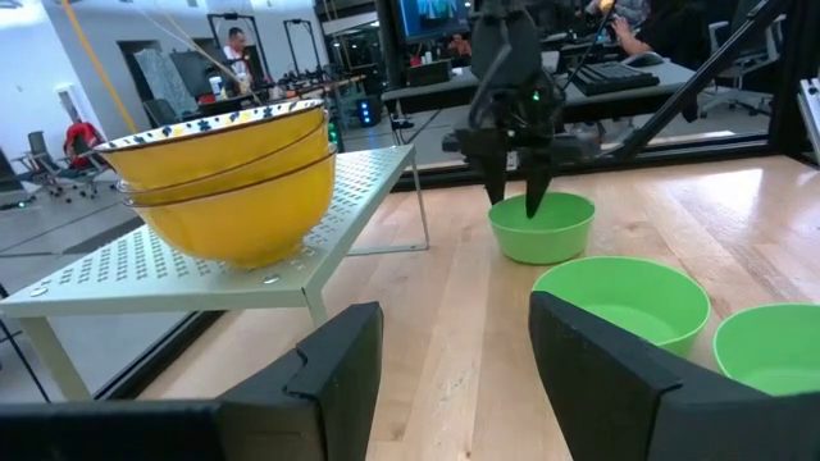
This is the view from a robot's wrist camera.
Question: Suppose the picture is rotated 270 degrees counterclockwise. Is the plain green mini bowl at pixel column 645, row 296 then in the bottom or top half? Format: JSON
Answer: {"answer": "bottom"}

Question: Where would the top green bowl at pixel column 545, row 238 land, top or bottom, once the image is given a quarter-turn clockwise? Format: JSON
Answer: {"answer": "bottom"}

